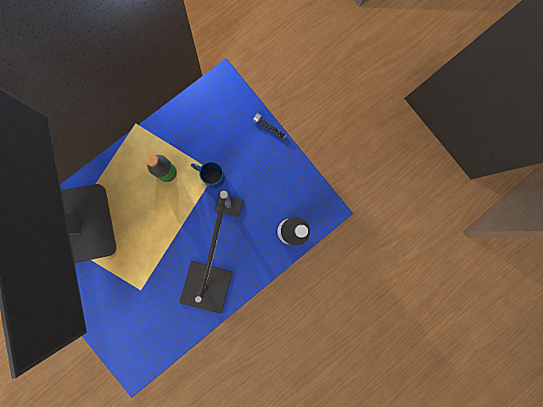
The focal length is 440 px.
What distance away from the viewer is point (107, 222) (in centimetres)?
131.2

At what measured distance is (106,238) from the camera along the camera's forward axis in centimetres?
130.8

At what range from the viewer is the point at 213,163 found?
1260 millimetres

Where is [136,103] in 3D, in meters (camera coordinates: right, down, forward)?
(-0.554, -0.408, 1.801)

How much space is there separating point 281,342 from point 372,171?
0.944m

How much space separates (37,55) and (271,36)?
130.8 cm

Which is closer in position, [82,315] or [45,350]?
[45,350]

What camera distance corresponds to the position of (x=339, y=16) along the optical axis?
2229 millimetres

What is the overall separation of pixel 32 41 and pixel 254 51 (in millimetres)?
1273

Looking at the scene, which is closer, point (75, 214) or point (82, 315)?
point (82, 315)

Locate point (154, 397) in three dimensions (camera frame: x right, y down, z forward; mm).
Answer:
(-542, 901, 2043)

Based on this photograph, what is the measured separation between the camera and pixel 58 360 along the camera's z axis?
6.646 feet

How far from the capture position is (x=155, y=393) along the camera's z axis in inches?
80.50

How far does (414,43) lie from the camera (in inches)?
88.42

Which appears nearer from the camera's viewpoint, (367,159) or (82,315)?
(82,315)

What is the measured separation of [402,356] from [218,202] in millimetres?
1354

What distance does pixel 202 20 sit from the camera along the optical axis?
7.152 ft
